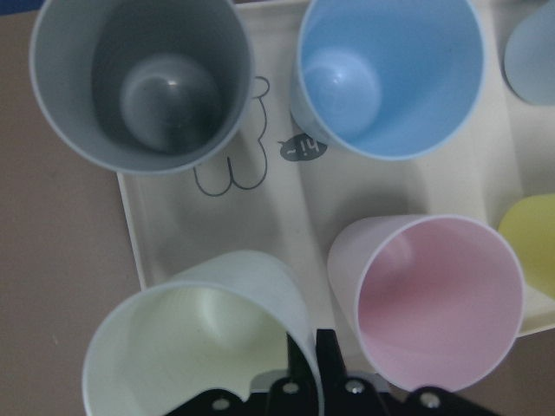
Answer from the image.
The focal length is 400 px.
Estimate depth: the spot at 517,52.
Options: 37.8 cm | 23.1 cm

23.1 cm

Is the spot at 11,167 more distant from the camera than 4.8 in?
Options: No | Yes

Yes

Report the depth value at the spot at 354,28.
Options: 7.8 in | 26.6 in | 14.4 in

7.8 in

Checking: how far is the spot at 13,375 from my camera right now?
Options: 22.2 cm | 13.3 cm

22.2 cm

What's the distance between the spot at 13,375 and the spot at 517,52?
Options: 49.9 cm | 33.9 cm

33.9 cm

